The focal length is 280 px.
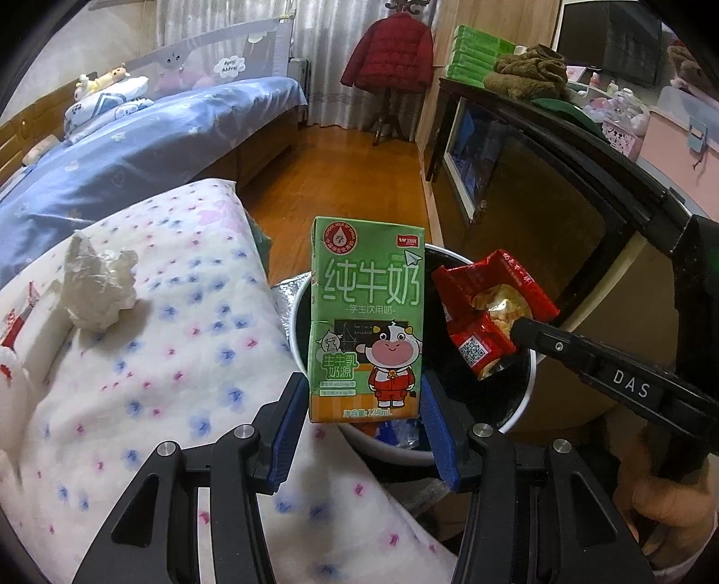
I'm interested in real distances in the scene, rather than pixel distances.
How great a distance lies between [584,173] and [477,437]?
0.345 metres

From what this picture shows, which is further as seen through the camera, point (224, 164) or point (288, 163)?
point (288, 163)

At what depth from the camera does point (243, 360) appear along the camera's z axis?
147 millimetres

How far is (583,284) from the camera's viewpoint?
0.252 m

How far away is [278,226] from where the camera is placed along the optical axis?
101.0 cm

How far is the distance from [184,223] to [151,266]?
60 mm

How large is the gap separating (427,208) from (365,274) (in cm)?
125.7

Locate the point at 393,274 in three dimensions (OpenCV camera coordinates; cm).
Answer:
(1.2, -1.4, 11.1)

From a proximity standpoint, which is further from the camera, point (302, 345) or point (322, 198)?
point (322, 198)

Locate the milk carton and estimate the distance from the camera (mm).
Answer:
(366, 319), 109 mm

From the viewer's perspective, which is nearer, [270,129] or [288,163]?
[270,129]

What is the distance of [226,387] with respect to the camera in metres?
0.136

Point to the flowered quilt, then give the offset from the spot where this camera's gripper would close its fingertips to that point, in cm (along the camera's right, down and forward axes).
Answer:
(180,360), offset (-11.0, -0.4, 0.9)

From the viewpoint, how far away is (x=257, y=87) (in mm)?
898

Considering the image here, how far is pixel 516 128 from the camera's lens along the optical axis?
1.251 feet

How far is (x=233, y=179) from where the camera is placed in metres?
0.948

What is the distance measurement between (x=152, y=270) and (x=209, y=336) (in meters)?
0.094

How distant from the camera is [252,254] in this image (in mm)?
215

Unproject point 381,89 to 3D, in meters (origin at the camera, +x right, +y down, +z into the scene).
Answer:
(0.135, -1.657, 1.608)
